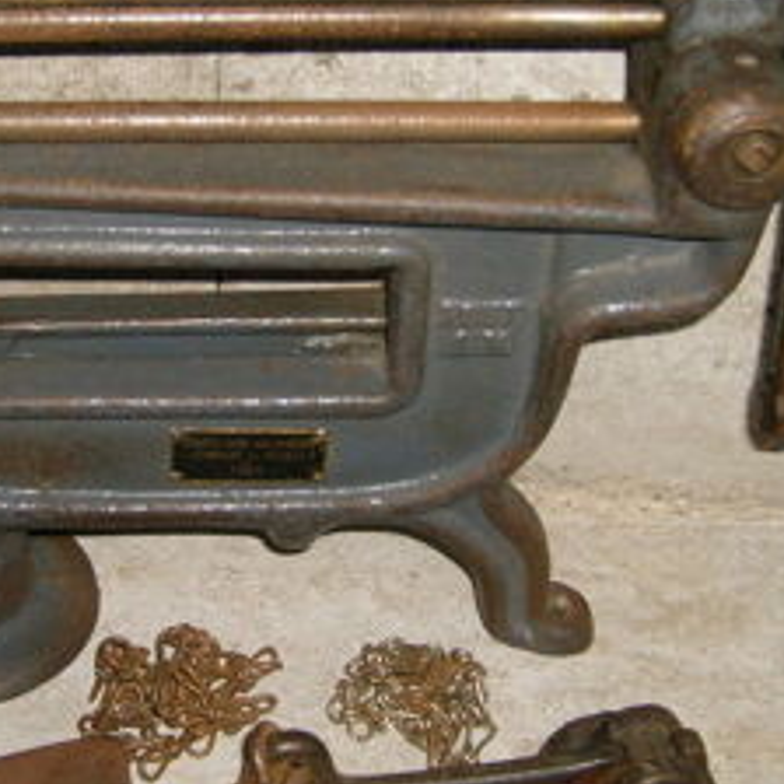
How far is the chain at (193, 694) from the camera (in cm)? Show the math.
Endpoints: (88, 703), (277, 703)
Real span ~ 7.2 cm
Span in the image = 277 - 88 = 189 px
Focal length ~ 1700 px
Depth = focal length * real span / span in the image = 1700 * 7.2 / 189 = 64.8 cm
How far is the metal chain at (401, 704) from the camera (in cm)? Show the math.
Endpoints: (327, 702), (490, 702)
Real span ~ 6.3 cm
Span in the image = 490 - 327 = 163 px
Depth = focal length * real span / span in the image = 1700 * 6.3 / 163 = 65.7 cm
